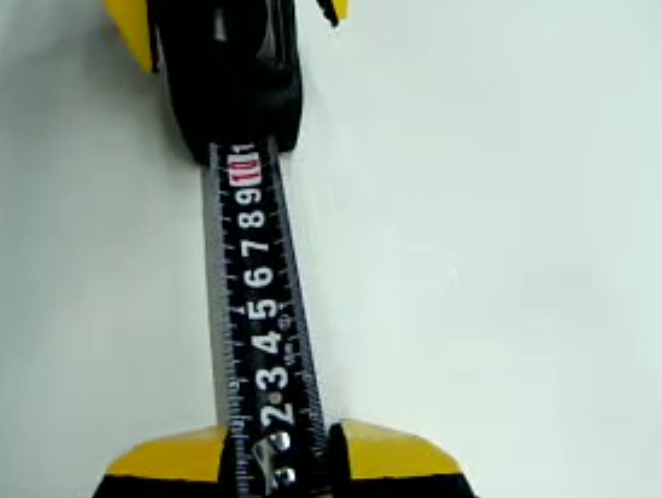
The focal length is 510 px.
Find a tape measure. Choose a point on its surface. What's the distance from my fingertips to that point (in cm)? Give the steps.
Where the fingertips would meet: at (281, 423), depth ~ 12.5 cm
Tape measure: at (274, 404), depth ~ 11.9 cm
Ahead = object depth - fingertip depth = 11.9 - 12.5 = -0.6 cm
Right of the fingertips ~ -0.2 cm
Down from the fingertips ~ -0.8 cm
Total distance = sqrt(ahead**2 + right**2 + down**2) = sqrt((-0.6)**2 + (-0.2)**2 + (-0.8)**2) = 1.0 cm
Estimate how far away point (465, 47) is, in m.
0.217
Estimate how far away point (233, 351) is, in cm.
13.0
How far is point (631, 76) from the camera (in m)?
0.201
